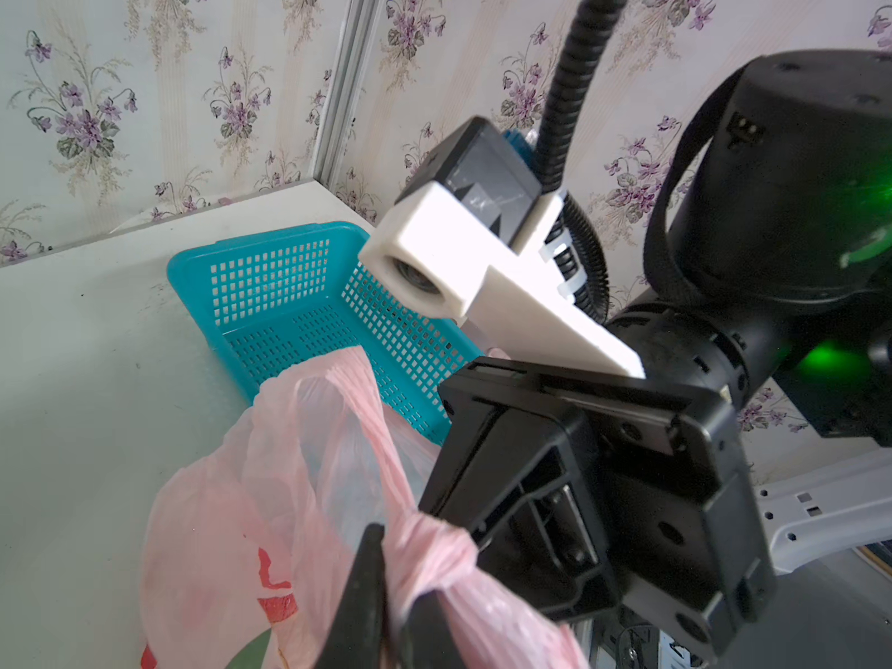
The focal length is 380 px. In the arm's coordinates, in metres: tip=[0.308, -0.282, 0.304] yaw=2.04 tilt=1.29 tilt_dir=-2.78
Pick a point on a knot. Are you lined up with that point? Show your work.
Knot: at (431, 544)
Going straight down, the gripper lands at: (391, 542)
Gap right in the picture ≈ 0.002 m
Gap up in the picture ≈ -0.005 m
Picture right, in the arm's axes = (cos(yaw), sin(yaw)) = (cos(2.04), sin(2.04)) = (-0.452, 0.892)
Picture up, in the arm's axes = (-sin(yaw), cos(yaw)) = (-0.892, -0.452)
Move = gap right · picture right + gap up · picture up = 0.002 · (-0.452, 0.892) + (-0.005) · (-0.892, -0.452) = (0.004, 0.004) m
New position = tip + move = (0.308, -0.282) + (0.004, 0.004) = (0.312, -0.278) m
Length of the move = √(0.004² + 0.004²) = 0.006 m
Lined up (within 0.02 m)? 0.006 < 0.02, so yes
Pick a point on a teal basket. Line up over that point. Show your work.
Teal basket: at (267, 291)
Going straight down, the gripper lands at: (391, 542)
Gap right in the picture ≈ -0.083 m
Gap up in the picture ≈ 0.349 m
Picture right, in the arm's axes = (cos(yaw), sin(yaw)) = (cos(2.04), sin(2.04)) = (-0.452, 0.892)
Picture up, in the arm's axes = (-sin(yaw), cos(yaw)) = (-0.892, -0.452)
Move = gap right · picture right + gap up · picture up = -0.083 · (-0.452, 0.892) + 0.349 · (-0.892, -0.452) = (-0.274, -0.232) m
New position = tip + move = (0.308, -0.282) + (-0.274, -0.232) = (0.034, -0.514) m
Length of the move = √((-0.274)² + (-0.232)²) = 0.359 m
Lined up before moving (within 0.02 m)? 0.359 ≥ 0.02, so no
